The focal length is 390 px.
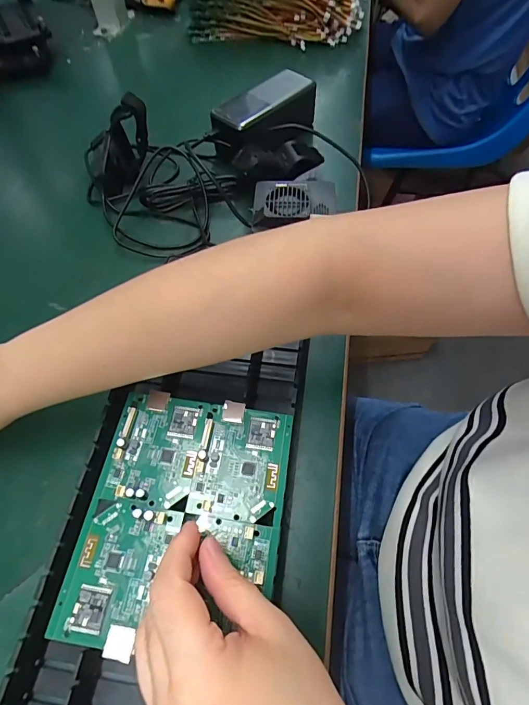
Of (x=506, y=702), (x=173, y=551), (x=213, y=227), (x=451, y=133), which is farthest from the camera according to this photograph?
(x=451, y=133)

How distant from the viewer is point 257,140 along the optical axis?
1.357ft

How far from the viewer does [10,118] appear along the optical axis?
2.072 feet

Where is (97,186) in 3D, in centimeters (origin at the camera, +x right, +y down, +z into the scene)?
(-18.3, -18.2, 42.7)

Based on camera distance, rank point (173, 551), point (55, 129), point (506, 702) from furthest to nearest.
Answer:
point (55, 129) → point (506, 702) → point (173, 551)

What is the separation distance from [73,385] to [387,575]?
0.295 m

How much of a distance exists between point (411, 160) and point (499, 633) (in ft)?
3.116

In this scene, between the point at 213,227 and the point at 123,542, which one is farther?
the point at 213,227

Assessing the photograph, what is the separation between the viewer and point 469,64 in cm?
80.9

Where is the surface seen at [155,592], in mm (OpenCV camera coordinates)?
(-47, 104, 168)

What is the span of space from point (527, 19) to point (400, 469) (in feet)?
3.207

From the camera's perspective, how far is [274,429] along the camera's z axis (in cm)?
26.4

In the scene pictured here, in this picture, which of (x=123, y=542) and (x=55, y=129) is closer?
(x=123, y=542)

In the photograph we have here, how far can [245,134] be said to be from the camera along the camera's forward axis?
1.356ft

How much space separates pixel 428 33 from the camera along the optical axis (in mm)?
828

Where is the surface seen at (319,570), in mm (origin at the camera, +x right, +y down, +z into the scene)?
(36, 141, 252)

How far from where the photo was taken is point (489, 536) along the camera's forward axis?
23.5 centimetres

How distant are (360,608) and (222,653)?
9.94 inches

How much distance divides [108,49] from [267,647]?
0.811 metres

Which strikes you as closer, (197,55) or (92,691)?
(92,691)

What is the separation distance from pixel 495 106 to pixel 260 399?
104.9cm

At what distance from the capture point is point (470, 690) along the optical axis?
227mm

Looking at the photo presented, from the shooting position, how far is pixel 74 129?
65.0cm
